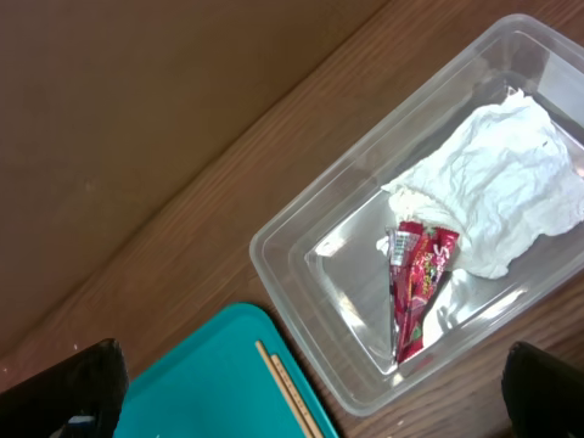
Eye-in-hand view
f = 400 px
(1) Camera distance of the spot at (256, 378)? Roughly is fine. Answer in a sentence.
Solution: The depth of the spot at (256, 378) is 46 cm.
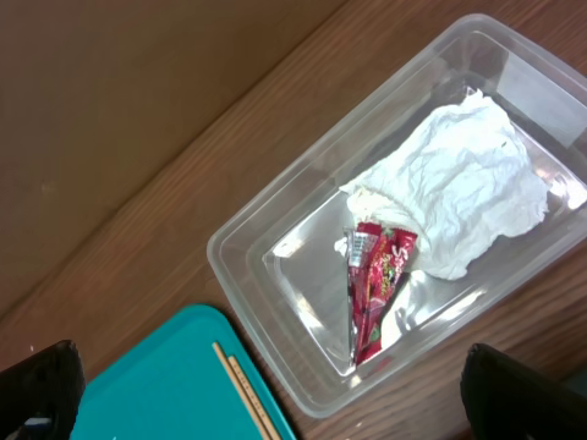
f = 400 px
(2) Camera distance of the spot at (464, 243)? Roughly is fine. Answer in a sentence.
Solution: The depth of the spot at (464, 243) is 38 cm.
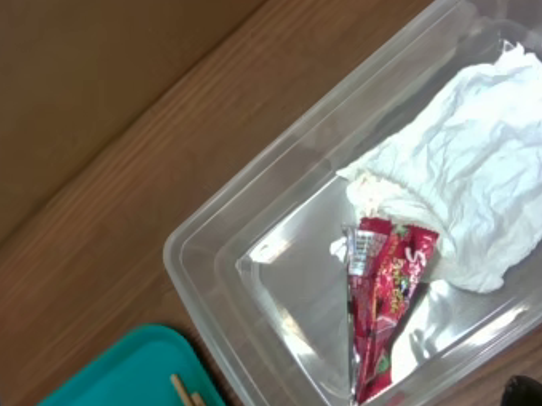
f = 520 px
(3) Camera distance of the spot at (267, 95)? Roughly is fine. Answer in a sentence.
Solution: The depth of the spot at (267, 95) is 49 cm.
